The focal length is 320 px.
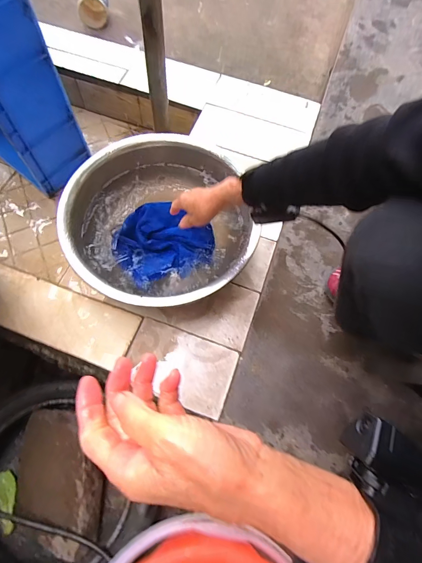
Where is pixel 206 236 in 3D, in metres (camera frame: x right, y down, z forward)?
(-0.010, -0.093, 0.656)

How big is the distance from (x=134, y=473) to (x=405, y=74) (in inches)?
46.39

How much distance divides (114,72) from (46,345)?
72.5 centimetres

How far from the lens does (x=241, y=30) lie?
1.209 meters

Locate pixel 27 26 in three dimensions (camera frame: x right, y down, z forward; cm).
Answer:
(-32.9, -45.6, 56.5)

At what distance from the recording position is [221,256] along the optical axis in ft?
2.058

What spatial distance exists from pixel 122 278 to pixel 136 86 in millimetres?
564

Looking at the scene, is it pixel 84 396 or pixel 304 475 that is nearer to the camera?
pixel 304 475

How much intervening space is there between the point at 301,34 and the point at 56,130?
1010 millimetres

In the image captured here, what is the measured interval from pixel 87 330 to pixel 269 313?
360 millimetres

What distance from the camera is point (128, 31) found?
1170mm

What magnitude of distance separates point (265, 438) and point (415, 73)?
3.478 ft

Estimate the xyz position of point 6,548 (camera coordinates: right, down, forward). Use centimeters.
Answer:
(-36.8, 48.0, 56.8)

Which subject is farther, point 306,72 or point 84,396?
point 306,72

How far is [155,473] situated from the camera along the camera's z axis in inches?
6.80

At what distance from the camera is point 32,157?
2.388 ft

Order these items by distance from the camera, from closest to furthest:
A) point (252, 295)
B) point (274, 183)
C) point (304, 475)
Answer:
1. point (304, 475)
2. point (274, 183)
3. point (252, 295)

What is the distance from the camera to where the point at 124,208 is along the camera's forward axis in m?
0.640

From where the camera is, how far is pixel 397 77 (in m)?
0.906

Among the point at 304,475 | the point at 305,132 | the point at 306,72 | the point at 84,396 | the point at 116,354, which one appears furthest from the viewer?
the point at 306,72

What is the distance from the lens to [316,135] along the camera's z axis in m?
0.815

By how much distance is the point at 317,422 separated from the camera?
574mm

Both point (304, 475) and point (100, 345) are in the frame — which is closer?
point (304, 475)
